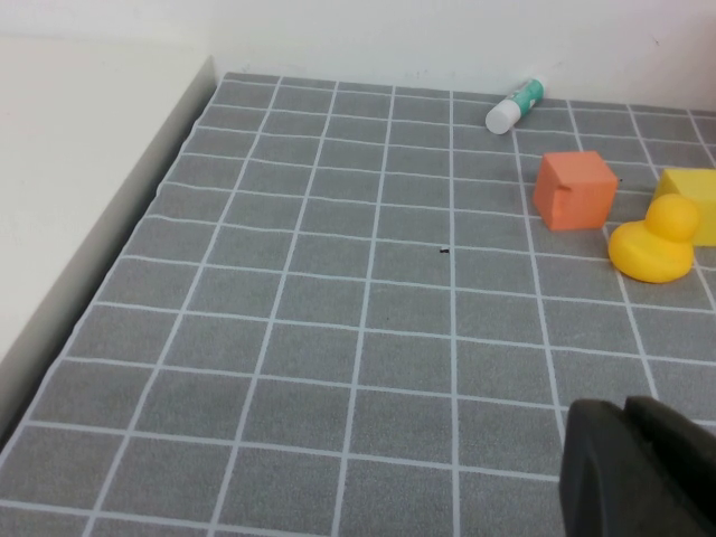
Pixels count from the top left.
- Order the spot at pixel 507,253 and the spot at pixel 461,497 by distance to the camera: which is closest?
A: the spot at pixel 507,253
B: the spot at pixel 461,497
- B
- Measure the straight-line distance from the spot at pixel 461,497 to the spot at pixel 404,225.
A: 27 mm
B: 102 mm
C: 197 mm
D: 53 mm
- C
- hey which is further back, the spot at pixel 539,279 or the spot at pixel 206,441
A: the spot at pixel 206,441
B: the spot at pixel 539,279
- B
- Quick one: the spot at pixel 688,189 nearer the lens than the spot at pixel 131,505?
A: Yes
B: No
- B
